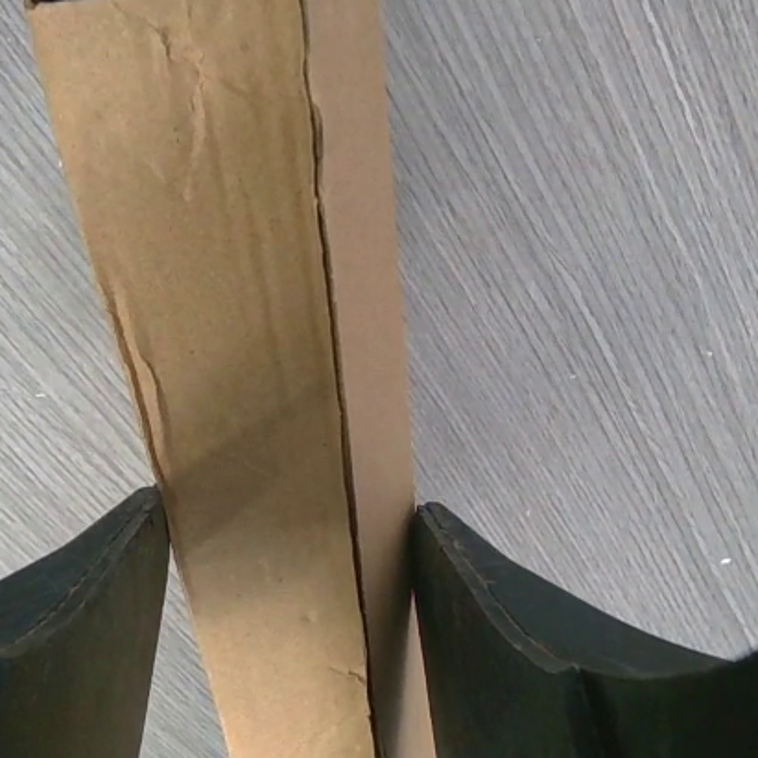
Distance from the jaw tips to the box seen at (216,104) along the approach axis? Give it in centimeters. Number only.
2.4
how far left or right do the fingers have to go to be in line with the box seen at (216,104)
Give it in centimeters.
1.0 left
